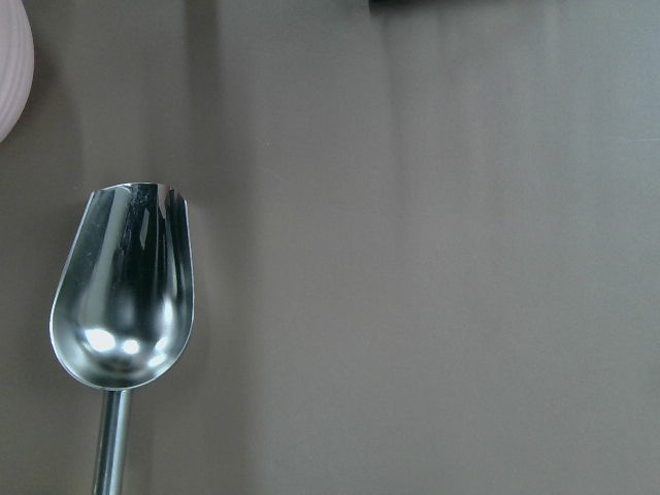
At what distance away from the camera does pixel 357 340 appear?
0.362 m

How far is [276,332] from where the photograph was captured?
362 mm

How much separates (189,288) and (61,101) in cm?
17.2

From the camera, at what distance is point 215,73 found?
0.357m

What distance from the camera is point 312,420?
0.363 meters

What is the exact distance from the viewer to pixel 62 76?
35.7 centimetres

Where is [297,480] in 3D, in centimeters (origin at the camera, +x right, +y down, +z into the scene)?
(-2.6, 17.9, 36.4)

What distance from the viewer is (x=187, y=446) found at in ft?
1.193

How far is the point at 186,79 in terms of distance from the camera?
0.357m

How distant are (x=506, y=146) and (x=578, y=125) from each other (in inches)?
2.21

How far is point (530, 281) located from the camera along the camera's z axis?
0.361 m

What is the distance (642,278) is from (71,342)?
414 mm

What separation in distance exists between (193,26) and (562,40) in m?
0.277

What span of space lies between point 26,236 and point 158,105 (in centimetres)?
14.1

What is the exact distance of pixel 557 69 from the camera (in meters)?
0.358

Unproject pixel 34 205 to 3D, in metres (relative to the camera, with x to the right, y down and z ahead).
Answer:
(-0.224, -0.030, 0.359)

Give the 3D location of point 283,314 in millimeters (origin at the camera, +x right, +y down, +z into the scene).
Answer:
(-37, 52, 362)

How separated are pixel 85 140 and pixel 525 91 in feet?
1.093
